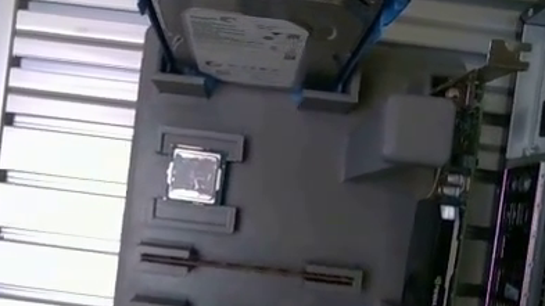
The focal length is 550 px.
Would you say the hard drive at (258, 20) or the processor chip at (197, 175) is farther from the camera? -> the processor chip
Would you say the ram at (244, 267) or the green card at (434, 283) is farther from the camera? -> the ram
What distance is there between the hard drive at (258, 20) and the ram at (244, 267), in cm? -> 16.8 cm
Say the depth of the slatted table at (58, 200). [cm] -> 37.4 cm
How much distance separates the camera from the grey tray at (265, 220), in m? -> 0.366 m
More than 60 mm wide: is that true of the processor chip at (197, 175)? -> nope
